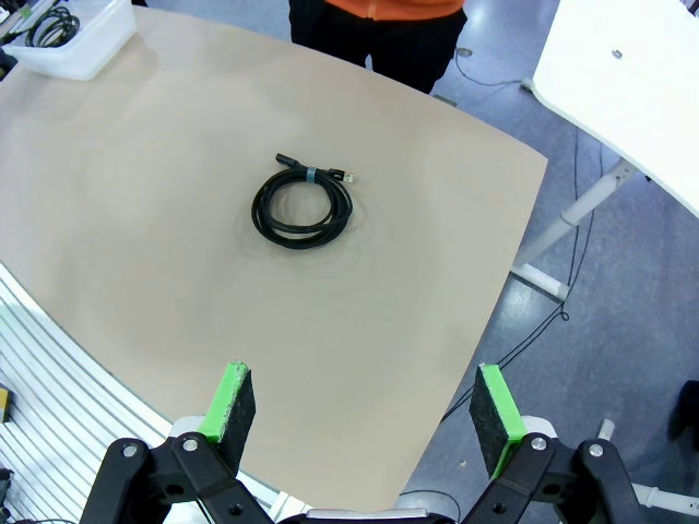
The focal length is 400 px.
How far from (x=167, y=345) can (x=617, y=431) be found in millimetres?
1632

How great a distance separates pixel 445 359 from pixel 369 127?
1.146 ft

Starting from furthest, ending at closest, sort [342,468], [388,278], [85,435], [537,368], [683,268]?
1. [683,268]
2. [537,368]
3. [85,435]
4. [388,278]
5. [342,468]

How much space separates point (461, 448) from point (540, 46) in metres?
2.128

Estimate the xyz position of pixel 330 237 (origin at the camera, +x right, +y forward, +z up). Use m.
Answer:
(-0.025, 0.494, 0.042)

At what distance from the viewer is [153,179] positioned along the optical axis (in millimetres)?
535

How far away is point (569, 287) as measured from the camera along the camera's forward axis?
142.9 cm

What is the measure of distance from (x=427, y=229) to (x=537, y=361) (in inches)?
43.06

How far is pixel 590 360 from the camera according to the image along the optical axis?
4.399 feet

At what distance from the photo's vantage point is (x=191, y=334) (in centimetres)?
47.0

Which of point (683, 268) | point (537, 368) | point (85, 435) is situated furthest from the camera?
point (683, 268)

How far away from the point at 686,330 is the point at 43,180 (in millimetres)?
2335

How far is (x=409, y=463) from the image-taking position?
16.92 inches

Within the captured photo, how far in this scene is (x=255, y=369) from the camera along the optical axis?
1.509 ft

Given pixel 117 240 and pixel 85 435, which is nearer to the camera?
pixel 117 240

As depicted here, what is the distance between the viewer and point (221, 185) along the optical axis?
0.532 meters

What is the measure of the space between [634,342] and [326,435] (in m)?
1.544

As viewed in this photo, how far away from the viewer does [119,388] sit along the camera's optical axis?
1.898 feet

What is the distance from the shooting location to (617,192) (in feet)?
5.141

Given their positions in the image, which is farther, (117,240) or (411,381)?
(117,240)

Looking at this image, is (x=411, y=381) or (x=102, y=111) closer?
(x=411, y=381)

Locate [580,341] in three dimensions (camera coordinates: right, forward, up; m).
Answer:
(0.909, 1.365, -0.278)

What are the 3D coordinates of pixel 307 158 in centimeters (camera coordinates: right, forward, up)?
(-6.1, 54.7, 15.9)
